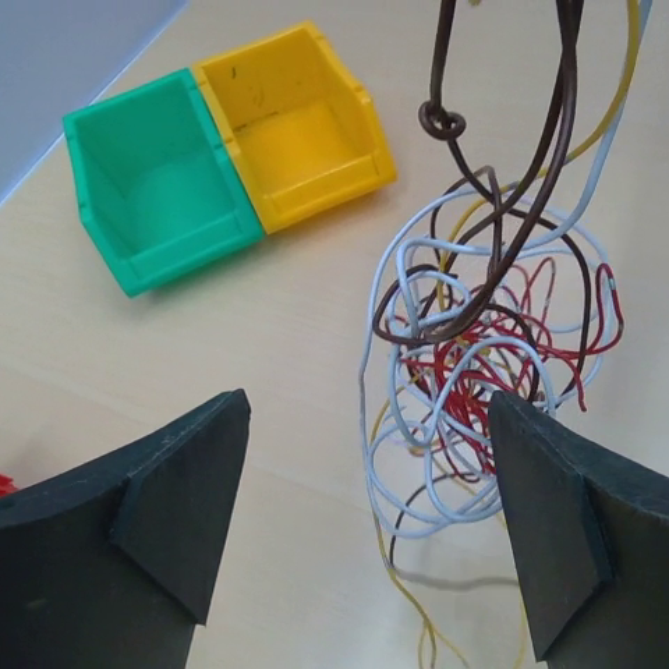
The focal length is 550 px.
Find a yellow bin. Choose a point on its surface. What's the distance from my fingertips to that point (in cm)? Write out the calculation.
Where the fingertips would meet: at (367, 401), depth ≈ 14.9 cm
Yellow bin: at (298, 126), depth ≈ 53.9 cm
Ahead = object depth − fingertip depth = 53.9 − 14.9 = 39.0 cm
Right of the fingertips ≈ -8.3 cm
Down from the fingertips ≈ -23.1 cm
Distance = √(ahead² + right² + down²) = √(39.0² + (-8.3)² + (-23.1)²) = 46.1 cm
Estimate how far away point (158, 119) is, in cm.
50.0
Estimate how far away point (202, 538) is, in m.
0.115
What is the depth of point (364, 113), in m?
0.430
